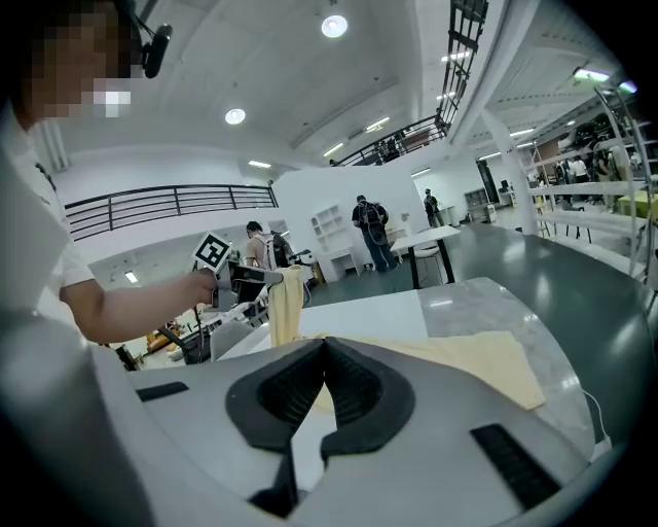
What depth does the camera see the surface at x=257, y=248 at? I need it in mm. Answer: It's 1773 millimeters away.
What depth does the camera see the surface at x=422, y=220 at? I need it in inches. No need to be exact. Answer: Maybe 129 inches.
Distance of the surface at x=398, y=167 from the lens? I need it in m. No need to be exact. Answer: The camera is 3.25 meters from the surface at x=398, y=167.
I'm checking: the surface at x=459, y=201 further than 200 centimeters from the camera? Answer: Yes
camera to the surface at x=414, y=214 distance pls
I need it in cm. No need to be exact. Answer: It's about 331 centimeters away.
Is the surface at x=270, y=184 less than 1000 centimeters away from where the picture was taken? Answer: Yes
